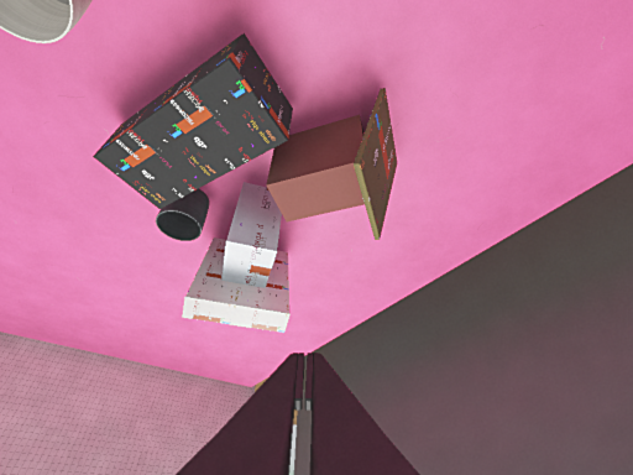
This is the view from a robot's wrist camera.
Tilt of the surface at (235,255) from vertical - 90 degrees
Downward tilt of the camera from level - 42 degrees
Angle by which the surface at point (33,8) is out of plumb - 12 degrees
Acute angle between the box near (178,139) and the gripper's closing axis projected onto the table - 30 degrees
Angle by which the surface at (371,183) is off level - 72 degrees
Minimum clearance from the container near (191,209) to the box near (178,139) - 0.012 metres
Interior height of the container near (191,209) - 0.046 metres
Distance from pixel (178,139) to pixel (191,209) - 0.105 metres
